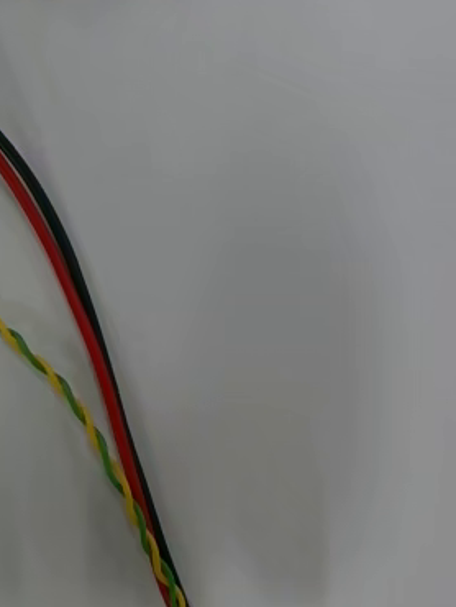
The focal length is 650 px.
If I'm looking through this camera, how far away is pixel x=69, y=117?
About 10.5 cm
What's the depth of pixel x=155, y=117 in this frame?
About 10.5 cm
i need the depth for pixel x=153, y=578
About 11.4 cm
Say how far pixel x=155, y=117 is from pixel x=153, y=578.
About 8.0 cm
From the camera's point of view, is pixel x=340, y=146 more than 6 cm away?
Yes
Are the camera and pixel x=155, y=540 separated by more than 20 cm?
No
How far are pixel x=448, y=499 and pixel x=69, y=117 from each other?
About 9.2 cm
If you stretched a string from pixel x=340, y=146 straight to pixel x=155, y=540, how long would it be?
About 7.3 cm
